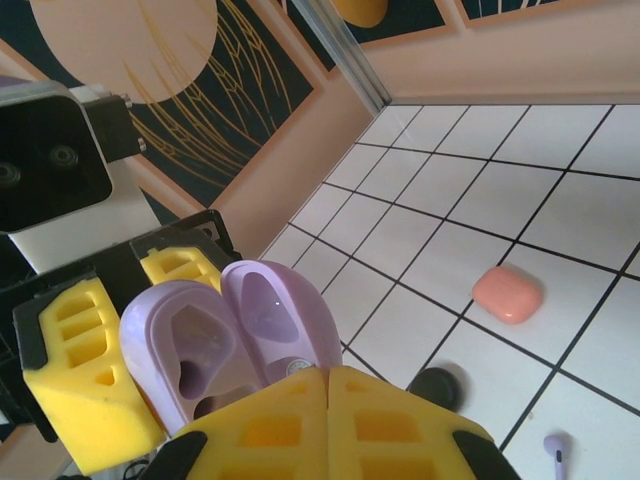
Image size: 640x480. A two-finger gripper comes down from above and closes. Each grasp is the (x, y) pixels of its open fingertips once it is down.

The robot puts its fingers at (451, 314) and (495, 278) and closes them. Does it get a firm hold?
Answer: No

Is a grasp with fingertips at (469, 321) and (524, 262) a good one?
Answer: Yes

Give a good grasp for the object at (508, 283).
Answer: [[482, 322], [532, 273]]

